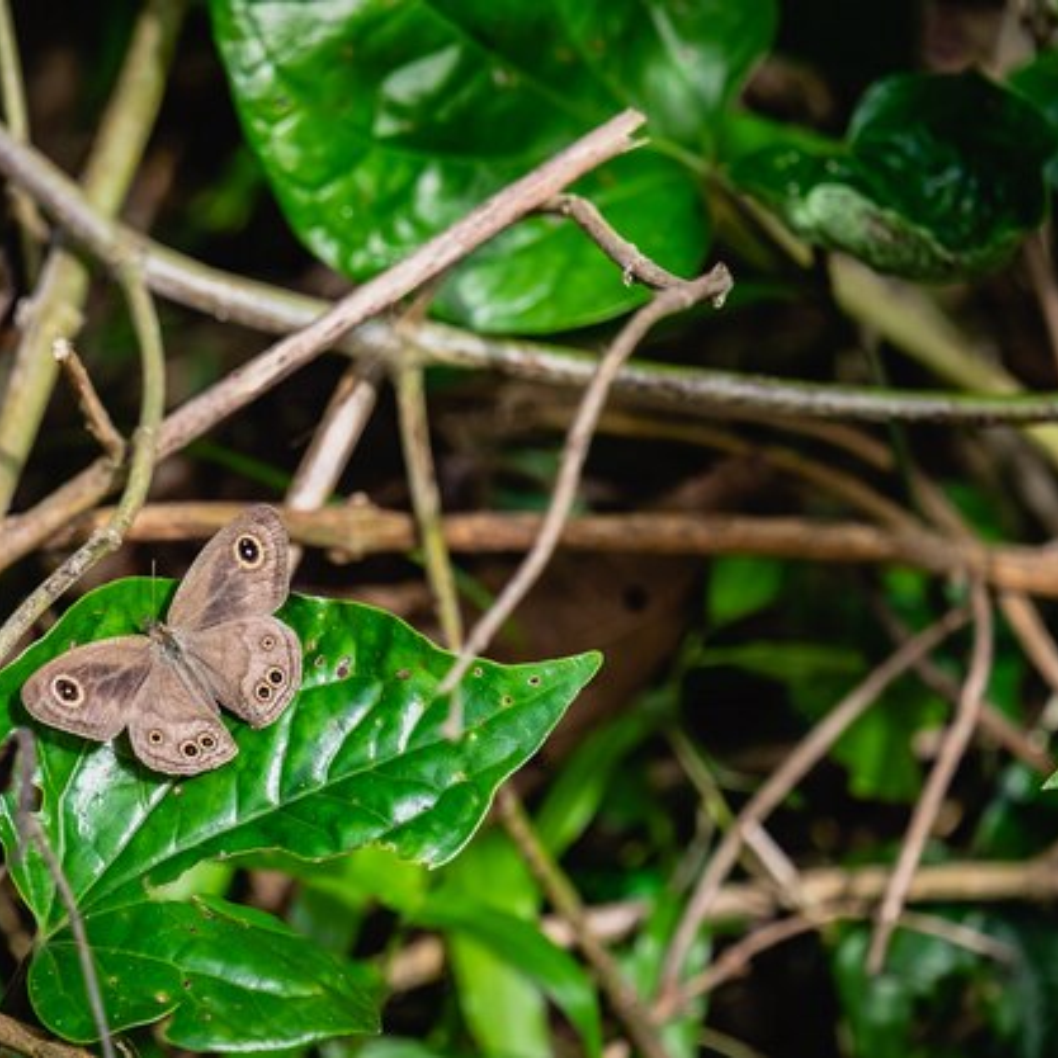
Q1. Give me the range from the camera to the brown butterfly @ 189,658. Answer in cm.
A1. 27.5

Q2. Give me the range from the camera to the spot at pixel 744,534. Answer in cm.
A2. 37.7

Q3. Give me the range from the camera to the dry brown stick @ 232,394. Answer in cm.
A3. 31.6

